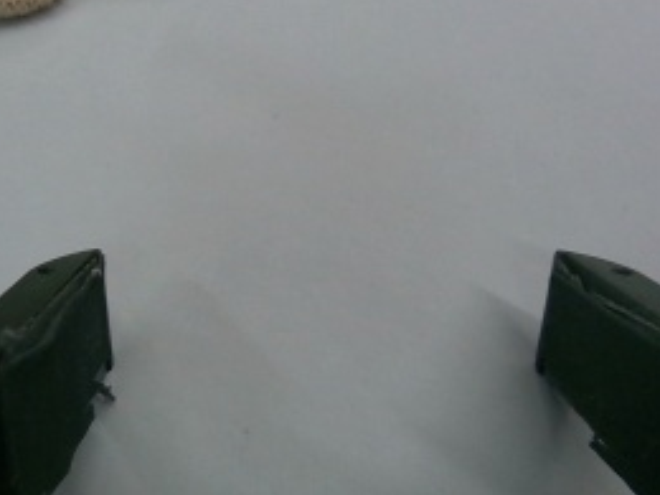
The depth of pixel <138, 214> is 0.114 meters.
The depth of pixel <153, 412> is 0.095 meters.
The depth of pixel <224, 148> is 0.124 meters.
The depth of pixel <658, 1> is 0.163 meters.
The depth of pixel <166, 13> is 0.144 meters.
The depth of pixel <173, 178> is 0.119 meters.
